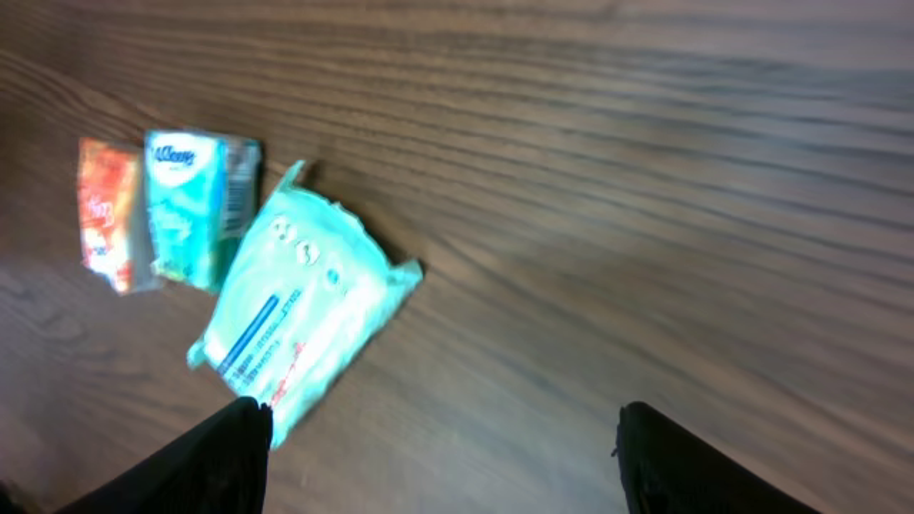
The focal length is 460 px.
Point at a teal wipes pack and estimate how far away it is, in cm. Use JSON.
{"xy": [316, 290], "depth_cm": 20.3}
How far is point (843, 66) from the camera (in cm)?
14.1
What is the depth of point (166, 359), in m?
0.287
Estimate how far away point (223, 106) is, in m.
0.240
